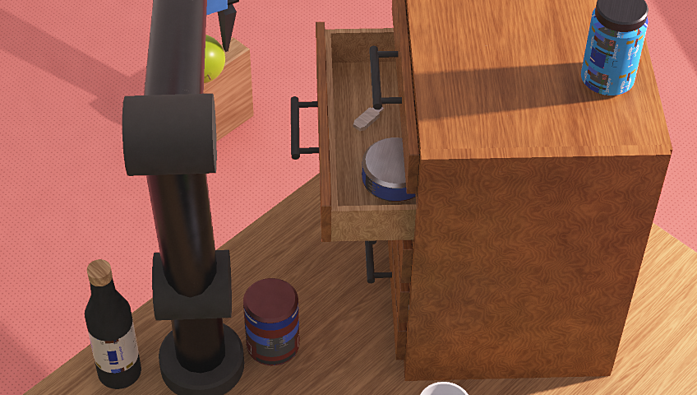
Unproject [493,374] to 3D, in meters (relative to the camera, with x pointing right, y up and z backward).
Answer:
(0.198, -0.242, -1.962)

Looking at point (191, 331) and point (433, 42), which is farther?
point (191, 331)

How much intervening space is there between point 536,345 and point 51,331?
1.546 meters

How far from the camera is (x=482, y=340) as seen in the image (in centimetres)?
189.7

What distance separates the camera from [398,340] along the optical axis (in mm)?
1931

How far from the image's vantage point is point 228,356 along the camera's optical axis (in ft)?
6.387

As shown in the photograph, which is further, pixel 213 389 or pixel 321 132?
pixel 213 389

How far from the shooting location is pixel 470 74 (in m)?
1.704

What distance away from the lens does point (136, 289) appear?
3236 mm

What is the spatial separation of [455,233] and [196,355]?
0.411m

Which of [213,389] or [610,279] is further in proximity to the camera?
[213,389]

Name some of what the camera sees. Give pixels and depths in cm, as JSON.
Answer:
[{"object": "bottle", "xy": [111, 330], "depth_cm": 184.8}]

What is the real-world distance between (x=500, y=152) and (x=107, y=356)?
61.7 centimetres

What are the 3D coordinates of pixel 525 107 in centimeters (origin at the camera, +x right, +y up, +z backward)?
(20.6, 10.5, -167.0)

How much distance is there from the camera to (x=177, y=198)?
1607 millimetres

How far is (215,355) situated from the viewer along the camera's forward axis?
1.914 m

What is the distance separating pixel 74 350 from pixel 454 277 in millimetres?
1544

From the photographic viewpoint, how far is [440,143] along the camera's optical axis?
1.632 meters
